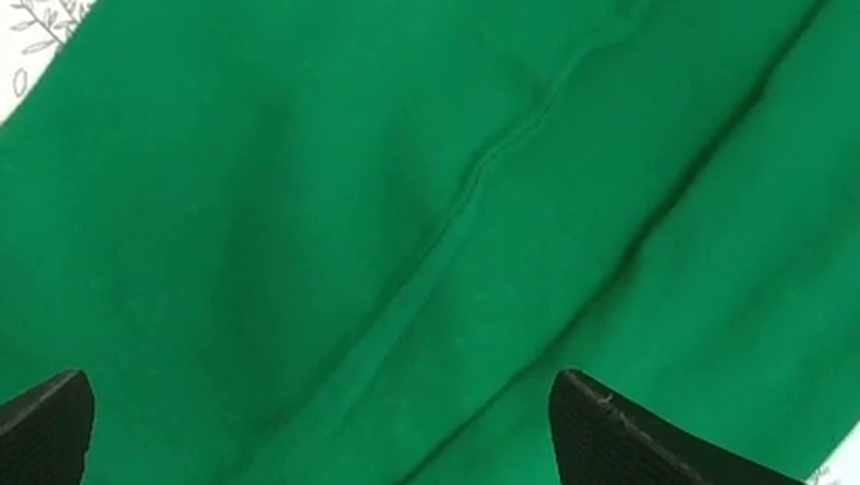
How far away is the green cloth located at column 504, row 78 from the hand's fingertips (m)?
=> 0.115 m
